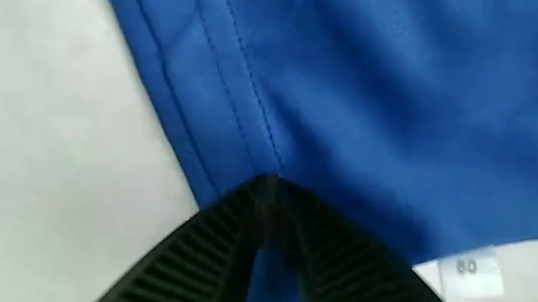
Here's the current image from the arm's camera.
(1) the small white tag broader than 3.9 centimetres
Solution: nope
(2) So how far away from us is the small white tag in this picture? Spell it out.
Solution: thirteen centimetres
